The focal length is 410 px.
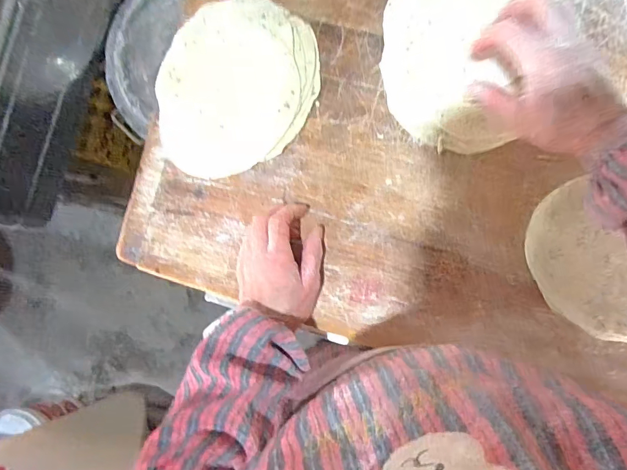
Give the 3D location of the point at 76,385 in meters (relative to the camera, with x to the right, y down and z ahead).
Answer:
(-0.862, 0.547, 1.499)

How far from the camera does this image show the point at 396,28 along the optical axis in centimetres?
41.8

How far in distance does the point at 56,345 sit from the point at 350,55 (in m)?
1.500

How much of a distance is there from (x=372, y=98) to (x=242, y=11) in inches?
6.45

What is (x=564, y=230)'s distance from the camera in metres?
0.373

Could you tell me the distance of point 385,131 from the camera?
424mm

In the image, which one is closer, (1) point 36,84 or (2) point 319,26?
(2) point 319,26

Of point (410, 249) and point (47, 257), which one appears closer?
point (410, 249)

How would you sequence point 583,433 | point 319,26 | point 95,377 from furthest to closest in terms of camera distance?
point 95,377 → point 319,26 → point 583,433

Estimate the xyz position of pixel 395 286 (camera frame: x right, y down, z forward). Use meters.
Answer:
(0.082, 0.052, 0.411)

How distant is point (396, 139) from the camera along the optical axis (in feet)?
1.381

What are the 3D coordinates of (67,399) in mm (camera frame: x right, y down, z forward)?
(-842, 567, 1413)

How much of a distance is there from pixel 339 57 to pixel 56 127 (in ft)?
2.131

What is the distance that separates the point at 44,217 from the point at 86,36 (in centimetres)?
38.3

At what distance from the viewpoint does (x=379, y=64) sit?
425 mm

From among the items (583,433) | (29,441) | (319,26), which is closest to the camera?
(583,433)

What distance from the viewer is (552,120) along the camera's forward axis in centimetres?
30.6

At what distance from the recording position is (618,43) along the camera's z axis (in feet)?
1.278

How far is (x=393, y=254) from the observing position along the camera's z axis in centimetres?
41.4

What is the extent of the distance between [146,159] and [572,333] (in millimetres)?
474

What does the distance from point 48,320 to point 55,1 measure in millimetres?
1099

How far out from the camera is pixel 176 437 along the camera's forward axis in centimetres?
30.3

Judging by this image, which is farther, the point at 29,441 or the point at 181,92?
the point at 29,441
